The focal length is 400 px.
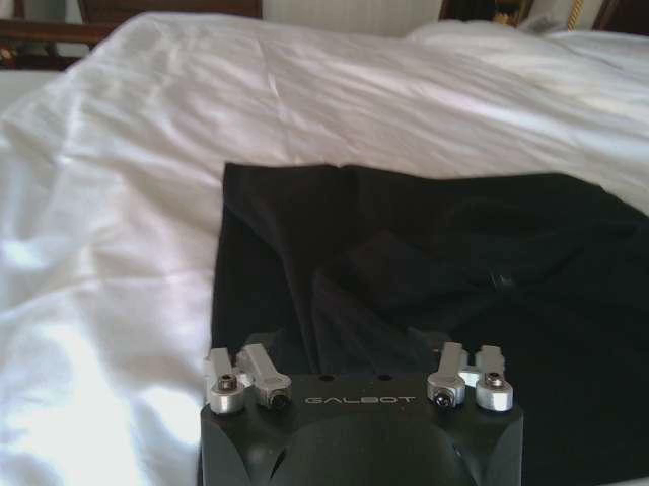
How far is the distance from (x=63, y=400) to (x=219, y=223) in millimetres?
183

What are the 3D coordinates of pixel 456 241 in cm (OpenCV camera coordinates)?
(11.1, -0.6, 34.3)

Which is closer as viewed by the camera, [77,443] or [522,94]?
[77,443]

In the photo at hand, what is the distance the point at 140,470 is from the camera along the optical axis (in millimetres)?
202

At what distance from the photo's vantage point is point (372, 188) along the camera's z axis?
0.412m

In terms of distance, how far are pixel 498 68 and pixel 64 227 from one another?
1195mm

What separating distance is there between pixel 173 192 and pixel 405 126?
419 mm

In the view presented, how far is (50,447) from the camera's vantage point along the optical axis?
209 millimetres

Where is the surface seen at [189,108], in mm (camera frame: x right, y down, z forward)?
(-213, -216, 614)

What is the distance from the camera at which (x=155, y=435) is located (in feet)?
0.701

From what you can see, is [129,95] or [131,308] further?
[129,95]

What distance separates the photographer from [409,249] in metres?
0.326

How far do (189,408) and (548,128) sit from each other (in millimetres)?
753

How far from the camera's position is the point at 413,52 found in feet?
4.010

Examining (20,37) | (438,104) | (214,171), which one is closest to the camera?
(214,171)

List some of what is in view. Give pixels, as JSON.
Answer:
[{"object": "black shirt", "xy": [436, 264]}]

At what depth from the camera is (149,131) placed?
0.528 metres

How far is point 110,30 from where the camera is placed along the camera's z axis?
138.9 centimetres
